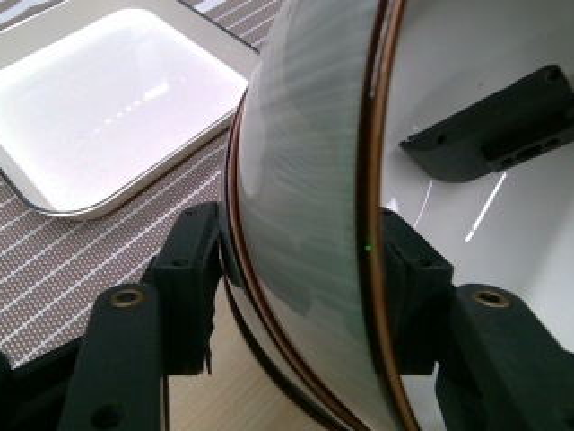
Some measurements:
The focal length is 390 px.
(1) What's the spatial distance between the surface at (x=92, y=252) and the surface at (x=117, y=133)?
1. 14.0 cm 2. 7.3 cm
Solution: 2
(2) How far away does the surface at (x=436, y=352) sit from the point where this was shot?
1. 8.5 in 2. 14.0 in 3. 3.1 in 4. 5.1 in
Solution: 3
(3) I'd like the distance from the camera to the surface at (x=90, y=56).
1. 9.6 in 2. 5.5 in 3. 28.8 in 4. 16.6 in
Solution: 1
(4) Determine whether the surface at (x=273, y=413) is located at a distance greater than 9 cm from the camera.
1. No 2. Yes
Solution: 2
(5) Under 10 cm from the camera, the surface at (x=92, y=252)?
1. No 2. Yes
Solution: 1
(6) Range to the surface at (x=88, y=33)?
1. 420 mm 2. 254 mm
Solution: 2
